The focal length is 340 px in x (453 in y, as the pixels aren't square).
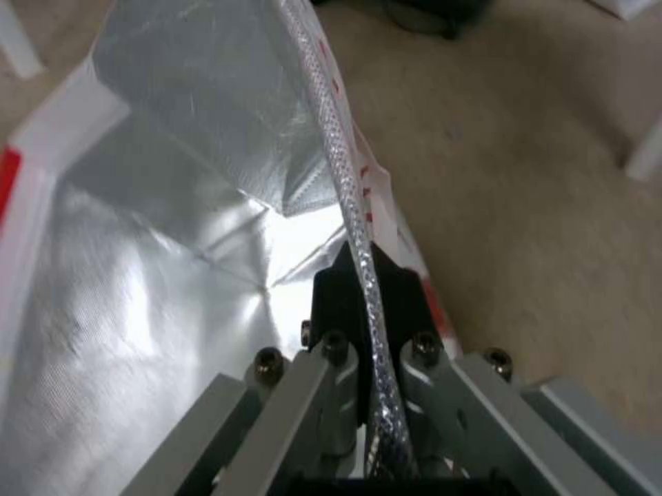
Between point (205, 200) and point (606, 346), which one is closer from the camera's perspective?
point (205, 200)

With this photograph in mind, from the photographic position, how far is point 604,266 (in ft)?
1.547

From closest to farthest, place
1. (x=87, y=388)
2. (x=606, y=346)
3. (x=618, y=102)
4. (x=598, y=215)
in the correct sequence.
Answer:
(x=87, y=388) → (x=606, y=346) → (x=598, y=215) → (x=618, y=102)

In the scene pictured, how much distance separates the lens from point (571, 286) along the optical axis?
45.8 cm

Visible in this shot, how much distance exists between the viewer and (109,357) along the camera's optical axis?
0.240 meters

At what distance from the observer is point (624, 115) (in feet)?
2.128

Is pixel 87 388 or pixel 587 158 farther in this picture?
pixel 587 158

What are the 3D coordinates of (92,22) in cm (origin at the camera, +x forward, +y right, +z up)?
(95.2, -69.7, 50.2)

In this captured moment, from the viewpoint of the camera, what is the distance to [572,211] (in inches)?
20.74

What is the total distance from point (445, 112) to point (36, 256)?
0.668 m

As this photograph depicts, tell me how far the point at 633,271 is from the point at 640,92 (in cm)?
40.8

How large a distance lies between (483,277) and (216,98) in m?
0.401

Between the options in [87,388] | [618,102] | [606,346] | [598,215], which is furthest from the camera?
[618,102]

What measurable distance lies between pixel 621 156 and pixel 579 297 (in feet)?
0.950

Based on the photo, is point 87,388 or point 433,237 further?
point 433,237

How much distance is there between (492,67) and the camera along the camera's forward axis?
0.753m

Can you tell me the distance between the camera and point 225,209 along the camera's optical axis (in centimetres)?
26.7

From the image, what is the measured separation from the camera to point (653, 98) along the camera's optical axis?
671 mm

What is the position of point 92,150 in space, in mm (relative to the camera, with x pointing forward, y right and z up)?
(217, -159, 50)

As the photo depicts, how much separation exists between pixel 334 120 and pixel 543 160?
2.027ft

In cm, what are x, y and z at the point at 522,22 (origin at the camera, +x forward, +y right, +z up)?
(84.0, 48.4, 44.1)

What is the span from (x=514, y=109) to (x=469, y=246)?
0.319 m

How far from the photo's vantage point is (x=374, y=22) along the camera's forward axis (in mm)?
870
